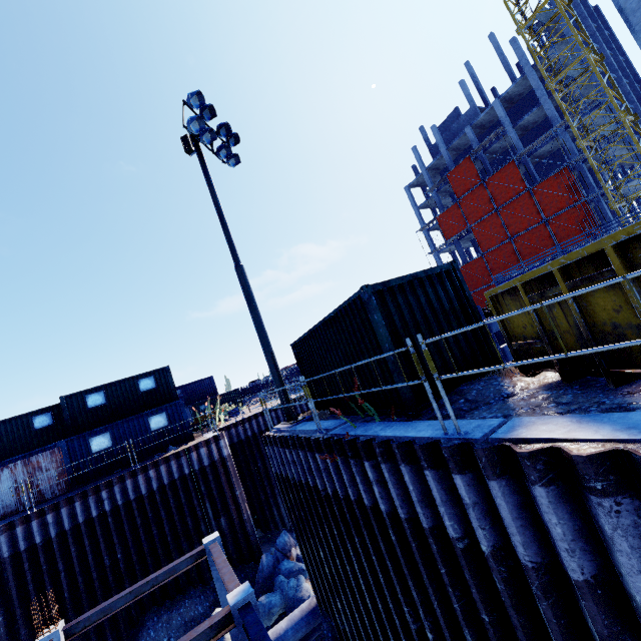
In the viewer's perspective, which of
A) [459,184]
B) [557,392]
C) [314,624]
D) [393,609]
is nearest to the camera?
[557,392]

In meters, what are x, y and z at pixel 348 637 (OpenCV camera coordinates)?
(0.75, 8.62, 8.71)

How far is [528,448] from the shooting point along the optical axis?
3.29 metres

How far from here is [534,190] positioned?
35344 millimetres

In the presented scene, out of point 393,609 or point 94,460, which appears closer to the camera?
point 393,609

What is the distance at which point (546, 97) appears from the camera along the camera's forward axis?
3406cm

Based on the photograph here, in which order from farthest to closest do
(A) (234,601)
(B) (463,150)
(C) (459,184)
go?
(B) (463,150)
(C) (459,184)
(A) (234,601)

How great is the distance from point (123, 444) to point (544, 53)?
39.5 m

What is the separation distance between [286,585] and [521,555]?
557 inches

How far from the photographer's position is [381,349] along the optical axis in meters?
6.23

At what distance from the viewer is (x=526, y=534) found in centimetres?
339

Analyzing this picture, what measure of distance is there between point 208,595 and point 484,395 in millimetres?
17257

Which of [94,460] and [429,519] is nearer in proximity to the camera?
[429,519]

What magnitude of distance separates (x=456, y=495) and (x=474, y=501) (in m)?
0.39

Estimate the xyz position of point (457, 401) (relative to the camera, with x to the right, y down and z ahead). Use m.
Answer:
(2.40, 1.42, 5.63)

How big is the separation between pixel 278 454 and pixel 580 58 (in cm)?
3130

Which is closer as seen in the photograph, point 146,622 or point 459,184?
point 146,622

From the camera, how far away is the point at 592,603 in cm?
293

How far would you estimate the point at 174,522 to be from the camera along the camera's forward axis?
15.7 meters

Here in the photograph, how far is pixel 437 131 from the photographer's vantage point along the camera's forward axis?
45281 mm

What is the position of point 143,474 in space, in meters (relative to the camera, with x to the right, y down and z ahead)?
(-8.70, 7.57, 15.78)

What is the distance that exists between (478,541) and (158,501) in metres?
16.3

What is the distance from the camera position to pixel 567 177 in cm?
3591
